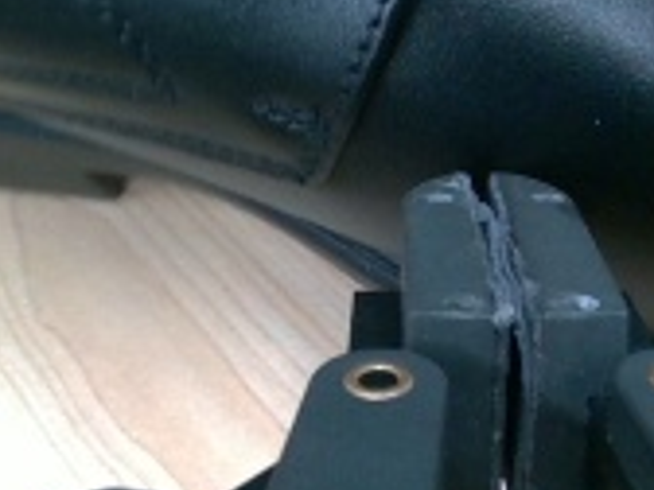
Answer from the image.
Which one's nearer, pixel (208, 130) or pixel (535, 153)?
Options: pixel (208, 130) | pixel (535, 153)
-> pixel (535, 153)
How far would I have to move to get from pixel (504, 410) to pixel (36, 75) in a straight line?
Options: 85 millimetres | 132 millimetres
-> 85 millimetres
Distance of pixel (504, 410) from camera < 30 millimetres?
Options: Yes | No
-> No
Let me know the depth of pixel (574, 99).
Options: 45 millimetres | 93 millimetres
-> 93 millimetres
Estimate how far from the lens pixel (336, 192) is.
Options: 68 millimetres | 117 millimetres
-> 117 millimetres
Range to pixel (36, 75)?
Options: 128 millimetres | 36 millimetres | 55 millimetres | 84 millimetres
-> 128 millimetres
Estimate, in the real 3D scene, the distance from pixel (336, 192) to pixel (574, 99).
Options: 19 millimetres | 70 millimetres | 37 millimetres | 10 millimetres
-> 37 millimetres
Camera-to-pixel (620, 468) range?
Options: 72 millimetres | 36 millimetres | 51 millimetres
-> 72 millimetres
